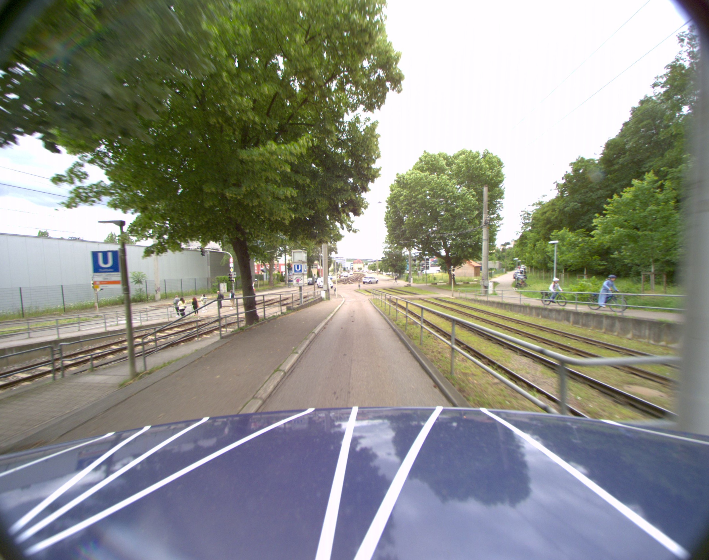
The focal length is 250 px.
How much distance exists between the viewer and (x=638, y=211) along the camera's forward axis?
1409 cm

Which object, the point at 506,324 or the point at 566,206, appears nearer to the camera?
the point at 506,324

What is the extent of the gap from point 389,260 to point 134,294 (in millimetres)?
58911

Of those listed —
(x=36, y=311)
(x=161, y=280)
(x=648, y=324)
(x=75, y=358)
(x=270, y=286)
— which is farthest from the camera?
(x=270, y=286)

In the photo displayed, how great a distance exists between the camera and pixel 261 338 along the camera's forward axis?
265 inches

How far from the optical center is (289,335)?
729 cm

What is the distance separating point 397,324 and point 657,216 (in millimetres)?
15194

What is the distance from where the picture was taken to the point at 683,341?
7.68 m

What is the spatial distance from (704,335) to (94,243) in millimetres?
43767

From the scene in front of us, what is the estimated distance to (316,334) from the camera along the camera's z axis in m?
7.48

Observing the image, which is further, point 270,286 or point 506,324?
point 270,286

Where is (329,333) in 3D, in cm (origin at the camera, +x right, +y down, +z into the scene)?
(-85, 165, 805)

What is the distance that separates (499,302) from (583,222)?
27376mm

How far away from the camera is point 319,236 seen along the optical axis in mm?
8520

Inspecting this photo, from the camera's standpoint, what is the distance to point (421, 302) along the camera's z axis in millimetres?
23643

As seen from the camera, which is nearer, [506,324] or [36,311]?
[506,324]

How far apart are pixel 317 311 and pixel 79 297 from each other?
2856cm

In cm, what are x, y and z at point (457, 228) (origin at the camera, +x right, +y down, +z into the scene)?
(1397, -746, 3421)

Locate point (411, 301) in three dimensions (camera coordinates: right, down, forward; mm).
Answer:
(5586, 1834, 24909)

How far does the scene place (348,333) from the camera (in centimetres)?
815

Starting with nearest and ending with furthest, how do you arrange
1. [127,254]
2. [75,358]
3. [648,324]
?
[648,324] → [75,358] → [127,254]

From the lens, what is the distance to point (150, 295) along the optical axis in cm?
3172

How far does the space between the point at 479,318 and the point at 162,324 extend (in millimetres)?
20527
